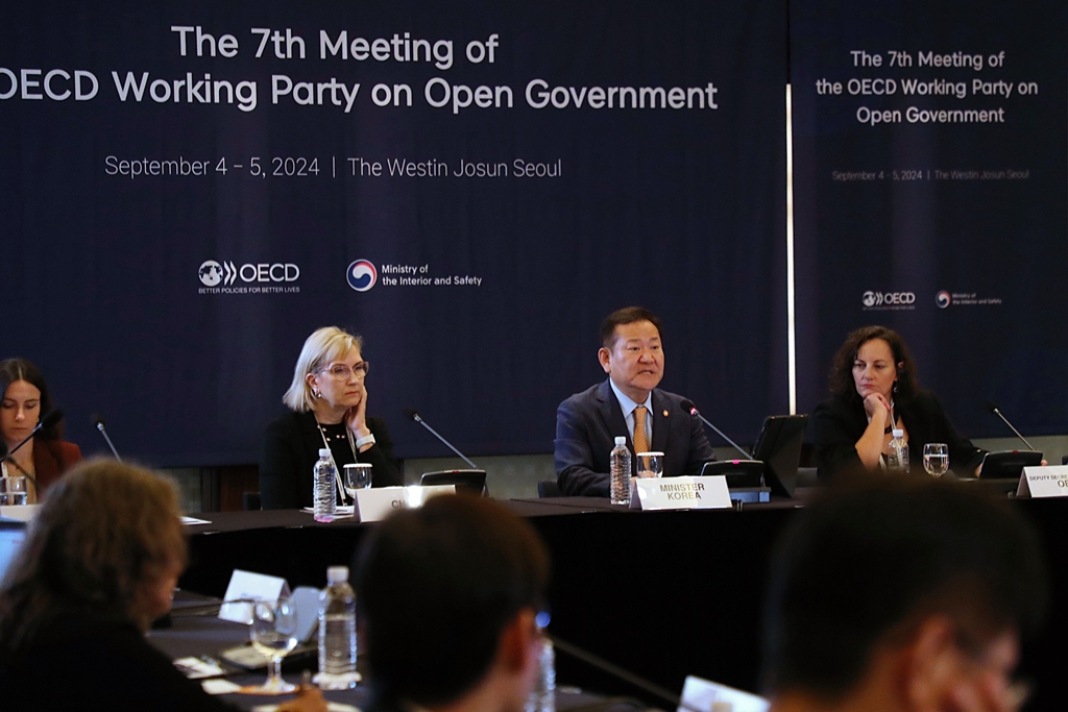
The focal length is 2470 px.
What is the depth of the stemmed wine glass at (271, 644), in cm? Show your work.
Edges: (271, 601), (276, 694)
Physical size ≈ 14.3 cm
Size in pixels = sqrt((276 - 271)^2 + (694 - 601)^2) = 93 px
Depth = focal length * physical size / size in pixels = 2470 * 14.3 / 93 = 379.8 cm
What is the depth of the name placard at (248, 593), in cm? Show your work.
Edges: (229, 581), (289, 594)
Physical size ≈ 11.3 cm
Size in pixels = sqrt((289 - 229)^2 + (594 - 581)^2) = 61 px
Depth = focal length * physical size / size in pixels = 2470 * 11.3 / 61 = 457.6 cm
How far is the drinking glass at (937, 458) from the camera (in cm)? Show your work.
Edges: (936, 443), (936, 477)
Physical size ≈ 11.4 cm
Size in pixels = 477 - 443 = 34 px
Depth = focal length * physical size / size in pixels = 2470 * 11.4 / 34 = 828.2 cm
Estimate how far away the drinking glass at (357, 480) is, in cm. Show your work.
Edges: (352, 463), (352, 497)
Physical size ≈ 10.2 cm
Size in pixels = 497 - 463 = 34 px
Depth = focal length * physical size / size in pixels = 2470 * 10.2 / 34 = 741.0 cm
